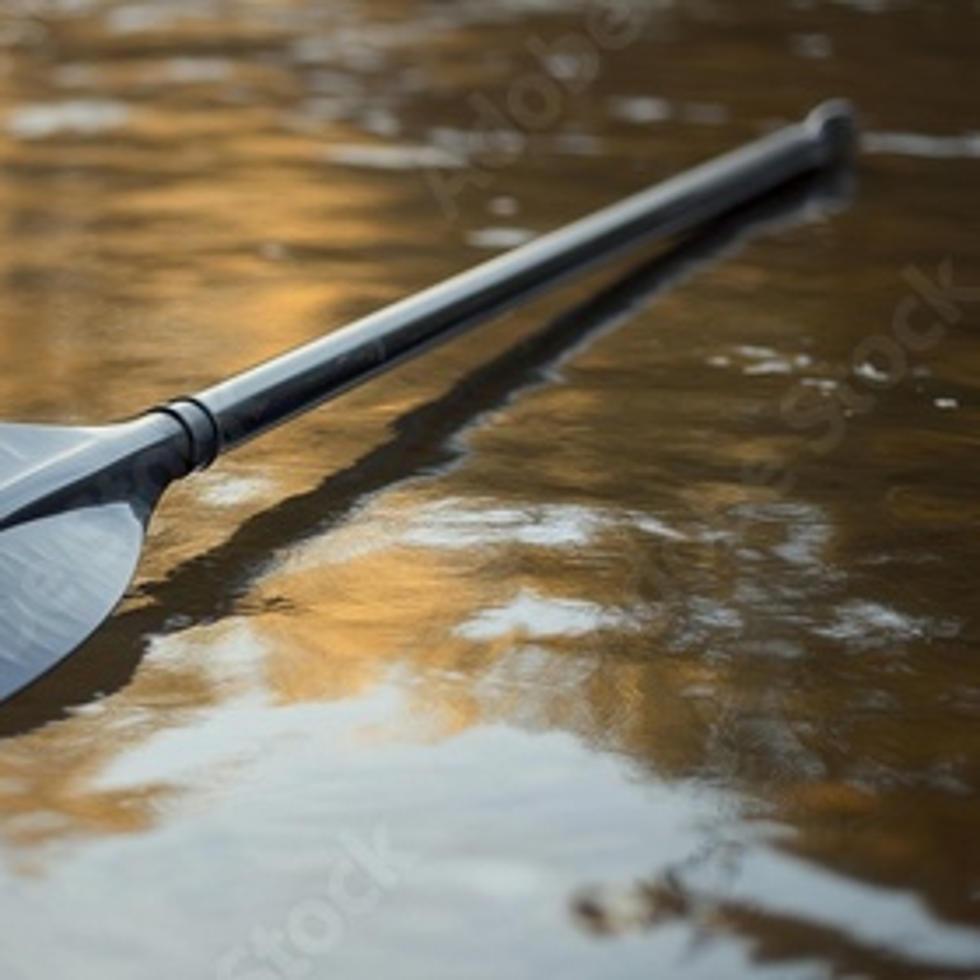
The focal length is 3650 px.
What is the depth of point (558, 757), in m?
1.953
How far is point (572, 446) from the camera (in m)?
2.435
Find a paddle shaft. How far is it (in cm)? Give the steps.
Position in the image: (498, 285)
Opposite edges: (190, 432), (848, 124)
Apparent span = sqrt((848 - 190)^2 + (432 - 124)^2) = 727 px
Actual span: about 51.8 cm
Depth = focal length * actual span / apparent span = 3650 * 51.8 / 727 = 260.1 cm
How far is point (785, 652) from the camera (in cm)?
207.7
